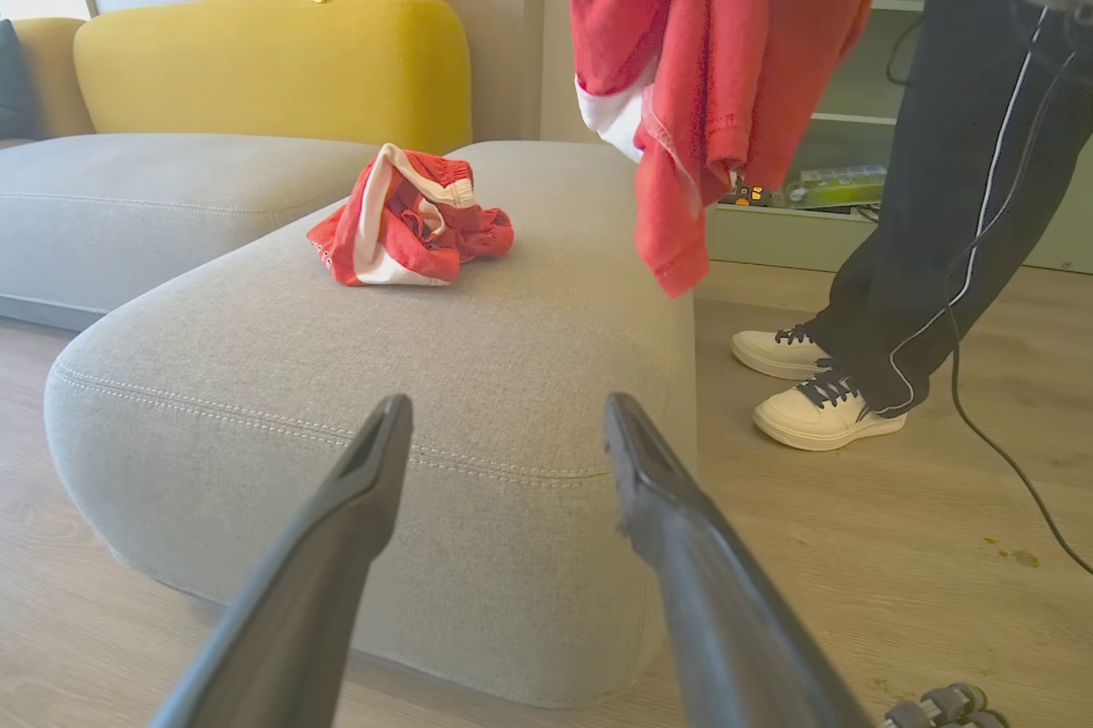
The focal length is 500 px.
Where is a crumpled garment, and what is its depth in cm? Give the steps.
Pixel: (409, 218)
Edge pixels: (337, 281), (472, 179)
Size in the image = √((472 − 337)² + (281 − 179)²) = 169 px
Physical size ≈ 15.2 cm
Distance = focal length × physical size ÷ size in the image = 500 × 15.2 ÷ 169 = 45.0 cm
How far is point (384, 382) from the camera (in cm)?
35.5
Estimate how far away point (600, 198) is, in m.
0.706
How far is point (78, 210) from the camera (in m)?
0.840
